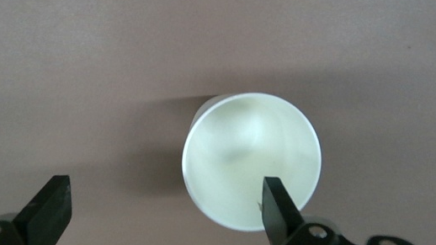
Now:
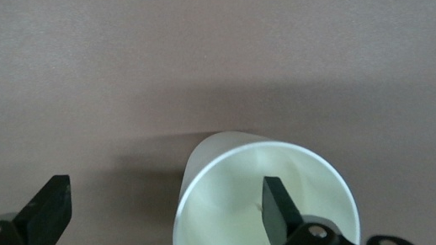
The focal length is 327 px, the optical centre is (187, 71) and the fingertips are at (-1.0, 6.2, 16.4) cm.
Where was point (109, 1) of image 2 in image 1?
out of view
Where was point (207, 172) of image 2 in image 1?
[207, 125]
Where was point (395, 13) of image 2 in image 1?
out of view
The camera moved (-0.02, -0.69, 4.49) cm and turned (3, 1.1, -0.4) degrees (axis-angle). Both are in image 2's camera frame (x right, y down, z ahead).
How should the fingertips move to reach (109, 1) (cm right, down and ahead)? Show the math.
Match in image 1: out of view, so can't triangulate
Depth by eye ≈ 20.9 cm
Right of the camera = (x - centre x) × depth / focal length = (109 - 187) × 20.9 / 327 = -5.0 cm
Down from the camera = (y - centre y) × depth / focal length = (1 - 71) × 20.9 / 327 = -4.5 cm
Offset = (right, down, depth) - fingertips = (-5.0, -4.5, 20.9) - (-1.0, 6.2, 16.4) = (-4.0, -10.7, 4.5) cm
Between the fingers? no
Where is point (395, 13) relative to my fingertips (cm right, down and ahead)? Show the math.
Match in image 1: out of view, so can't triangulate
Depth by eye ≈ 22.1 cm
Right of the camera ≈ 14.2 cm
Down from the camera ≈ -4.0 cm
Offset = (right, down, depth) - fingertips = (14.2, -4.0, 22.1) - (-1.0, 6.2, 16.4) = (15.2, -10.2, 5.7) cm
Between the fingers? no
